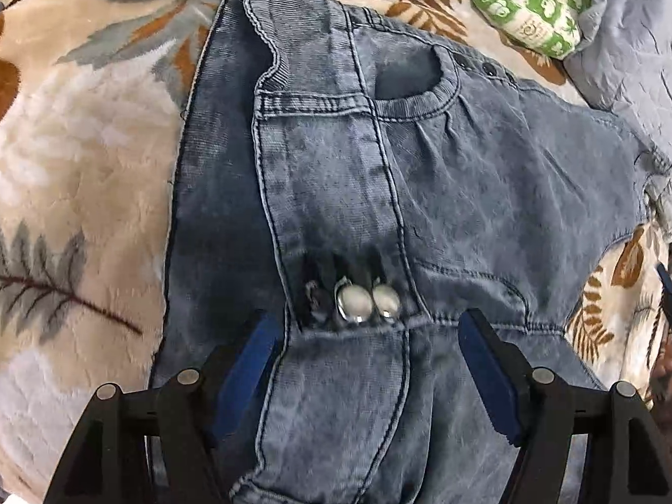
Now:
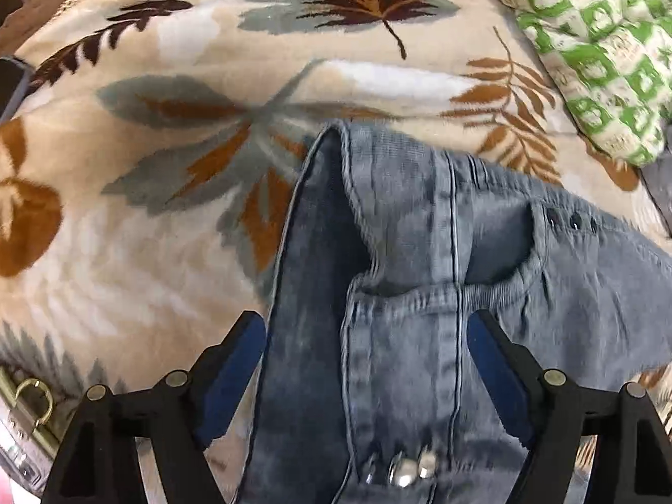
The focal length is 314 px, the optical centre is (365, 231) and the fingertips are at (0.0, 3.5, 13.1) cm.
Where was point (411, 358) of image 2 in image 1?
[331, 159]
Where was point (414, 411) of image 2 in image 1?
[347, 220]
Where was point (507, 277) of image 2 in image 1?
[419, 94]
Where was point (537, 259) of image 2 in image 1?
[450, 83]
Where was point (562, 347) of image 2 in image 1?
[510, 185]
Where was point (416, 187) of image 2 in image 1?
[313, 22]
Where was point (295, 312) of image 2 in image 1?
[208, 123]
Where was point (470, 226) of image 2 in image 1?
[370, 51]
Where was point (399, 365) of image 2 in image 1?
[319, 166]
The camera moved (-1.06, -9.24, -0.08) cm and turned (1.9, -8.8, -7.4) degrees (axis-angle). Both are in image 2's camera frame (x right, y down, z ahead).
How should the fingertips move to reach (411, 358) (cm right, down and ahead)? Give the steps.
In image 1: (331, 159)
Lens distortion: small
Without the rotation = (331, 159) rotated by (-1.9, 8.8, 7.4) degrees = (388, 169)
Disparity in y = 169 - 358 = -189 px
Pixels from centre = 169 - 231 = -62 px
Depth = (focal length × move down - pixels from centre × move ahead) / disparity = (314 × (-9.24) - (-62) × (-0.08)) / (-189) = (-2901.36 - 4.96) / (-189) = -2906.32 / (-189) = 15.4 cm
Right of the camera ≈ 2.4 cm
Down from the camera ≈ 6.6 cm
Offset = (right, down, depth) - fingertips = (2.4, 6.6, 15.4) - (0.0, 3.5, 13.1) = (2.4, 3.1, 2.3) cm
Between the fingers? no
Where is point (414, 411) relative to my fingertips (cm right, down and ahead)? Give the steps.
In image 1: (347, 220)
Lens distortion: too large to triangulate
Estimated depth ≈ 14.1 cm
Right of the camera ≈ 2.5 cm
Down from the camera ≈ 9.2 cm
Offset = (right, down, depth) - fingertips = (2.5, 9.2, 14.1) - (0.0, 3.5, 13.1) = (2.5, 5.7, 1.0) cm
Between the fingers? no
